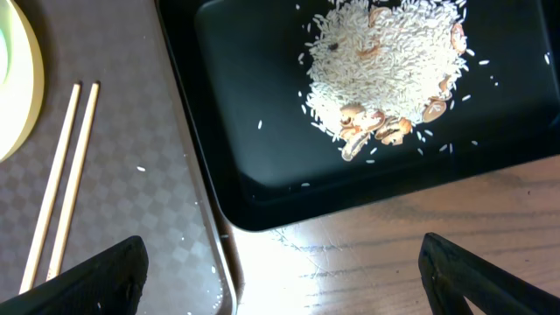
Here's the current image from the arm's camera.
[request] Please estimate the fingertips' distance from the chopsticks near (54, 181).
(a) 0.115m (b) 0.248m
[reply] (b) 0.248m
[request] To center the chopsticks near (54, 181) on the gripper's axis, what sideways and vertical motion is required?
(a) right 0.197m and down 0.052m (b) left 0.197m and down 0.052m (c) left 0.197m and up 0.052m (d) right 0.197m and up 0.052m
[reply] (b) left 0.197m and down 0.052m
